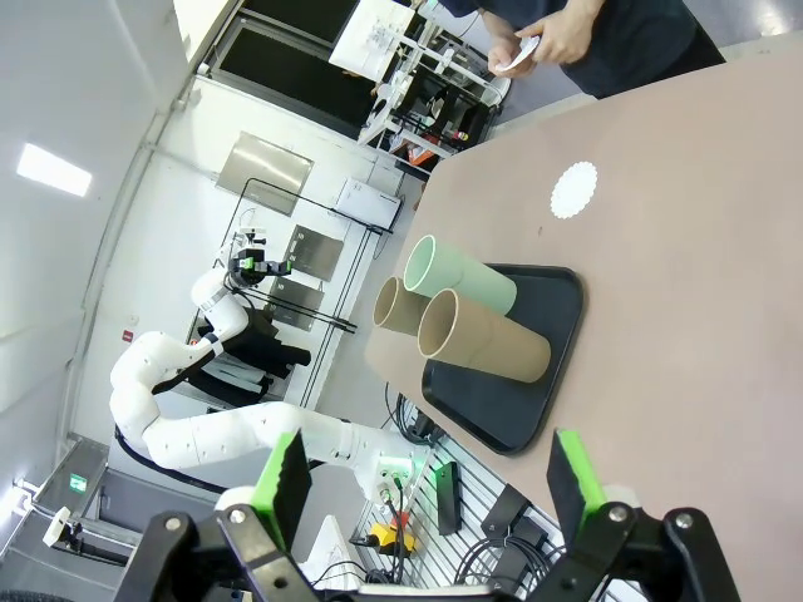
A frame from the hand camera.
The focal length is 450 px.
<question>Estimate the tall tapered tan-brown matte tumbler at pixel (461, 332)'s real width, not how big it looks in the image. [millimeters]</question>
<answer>72 mm</answer>
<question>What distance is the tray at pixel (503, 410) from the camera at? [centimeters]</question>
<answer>61.3 cm</answer>
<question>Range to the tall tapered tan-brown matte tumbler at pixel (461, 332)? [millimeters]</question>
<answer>496 mm</answer>
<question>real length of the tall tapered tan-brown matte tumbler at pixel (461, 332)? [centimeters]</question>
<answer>17.2 cm</answer>
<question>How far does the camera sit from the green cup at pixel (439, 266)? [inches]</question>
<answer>24.1 in</answer>
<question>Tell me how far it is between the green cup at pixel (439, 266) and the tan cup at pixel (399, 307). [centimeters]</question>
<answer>10.9 cm</answer>
